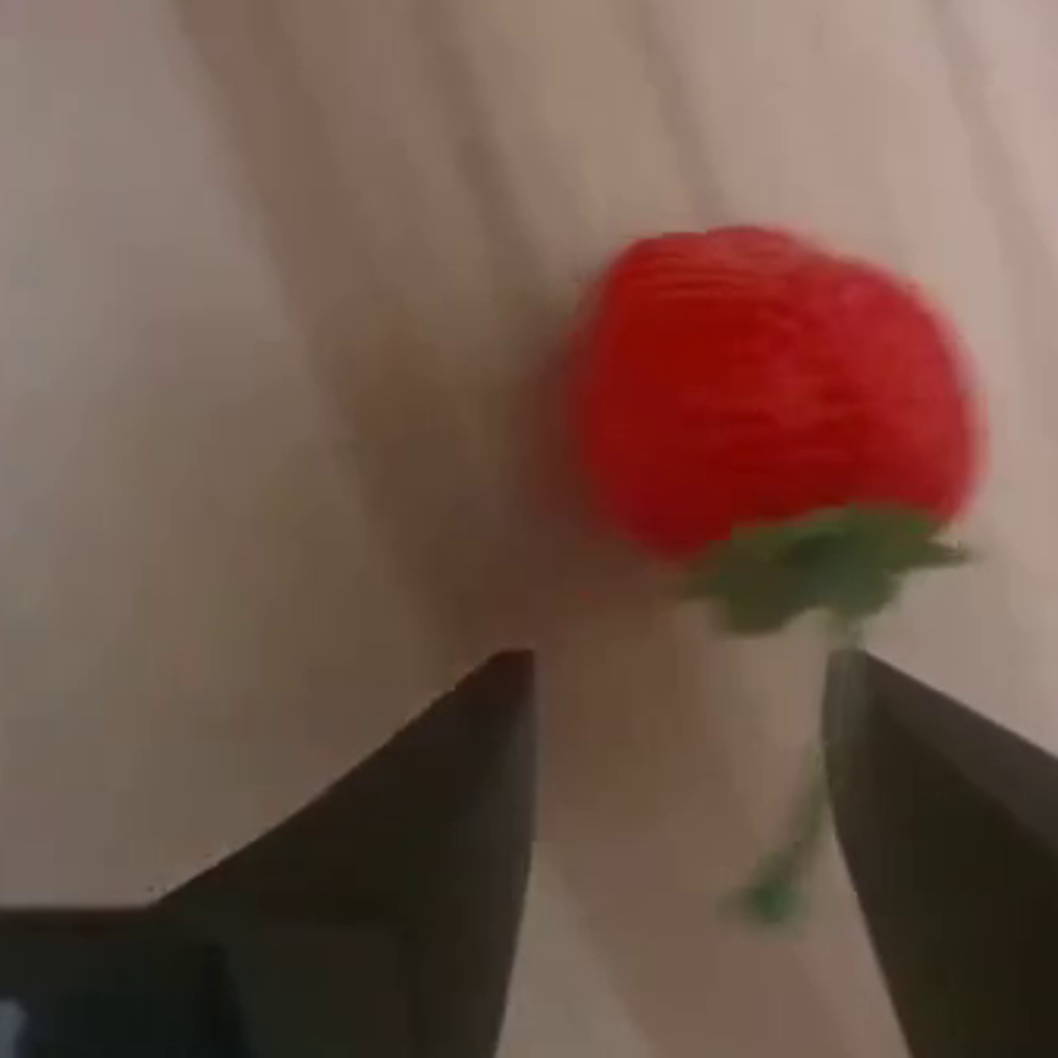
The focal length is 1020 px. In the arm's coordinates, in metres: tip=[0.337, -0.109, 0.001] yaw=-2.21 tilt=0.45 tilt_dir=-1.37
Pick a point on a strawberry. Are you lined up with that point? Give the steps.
Strawberry: at (770, 394)
Spot straight below the gripper: (638, 655)
Error right in the picture ≈ 0.001 m
Error up in the picture ≈ 0.029 m
Picture right, in the arm's axes = (cos(yaw), sin(yaw)) = (cos(-2.21), sin(-2.21)) = (-0.597, -0.803)
Picture up, in the arm's axes = (-sin(yaw), cos(yaw)) = (0.803, -0.597)
Move = error right · picture right + error up · picture up = 0.001 · (-0.597, -0.803) + 0.029 · (0.803, -0.597) = (0.023, -0.018) m
Target = tip + move = (0.337, -0.109) + (0.023, -0.018) = (0.360, -0.127) m
Distance to move = √(0.023² + (-0.018)²) = 0.029 m
Lined up (within 0.02 m)? 0.029 ≥ 0.02, so no
